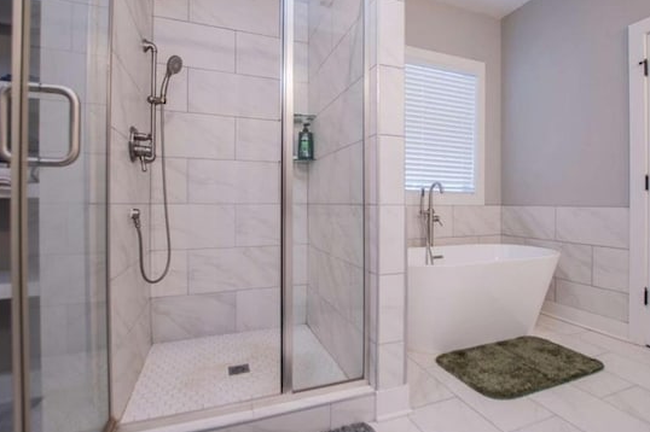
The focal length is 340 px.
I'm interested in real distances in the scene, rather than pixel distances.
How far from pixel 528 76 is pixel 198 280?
3.14 m

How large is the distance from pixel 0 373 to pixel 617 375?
8.26 feet

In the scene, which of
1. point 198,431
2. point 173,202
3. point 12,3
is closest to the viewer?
point 12,3

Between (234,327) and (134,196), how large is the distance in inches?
44.3

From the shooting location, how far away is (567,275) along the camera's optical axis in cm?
252

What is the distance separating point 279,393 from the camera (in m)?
1.45

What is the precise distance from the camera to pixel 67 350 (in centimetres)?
109

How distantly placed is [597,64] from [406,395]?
263 cm

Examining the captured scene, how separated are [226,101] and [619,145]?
8.96 ft

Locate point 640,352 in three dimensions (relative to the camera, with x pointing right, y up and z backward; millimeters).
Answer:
(1953, -845, -1965)

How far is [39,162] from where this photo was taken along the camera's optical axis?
0.92m

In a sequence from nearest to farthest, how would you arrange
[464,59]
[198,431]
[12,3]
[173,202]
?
[12,3] < [198,431] < [173,202] < [464,59]

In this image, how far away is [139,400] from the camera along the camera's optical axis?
1.56 metres

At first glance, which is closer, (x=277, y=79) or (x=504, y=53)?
(x=277, y=79)

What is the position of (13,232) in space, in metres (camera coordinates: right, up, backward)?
(-0.71, -0.04, -0.83)

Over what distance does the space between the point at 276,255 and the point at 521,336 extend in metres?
1.78

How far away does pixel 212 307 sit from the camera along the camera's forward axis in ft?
7.83

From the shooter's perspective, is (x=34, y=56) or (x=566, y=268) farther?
(x=566, y=268)

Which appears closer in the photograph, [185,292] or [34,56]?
[34,56]

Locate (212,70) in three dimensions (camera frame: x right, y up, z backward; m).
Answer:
(-0.76, 0.99, -2.32)

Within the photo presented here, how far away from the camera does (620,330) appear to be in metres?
2.18

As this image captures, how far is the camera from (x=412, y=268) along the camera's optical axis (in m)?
1.90

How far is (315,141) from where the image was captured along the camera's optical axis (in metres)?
1.99
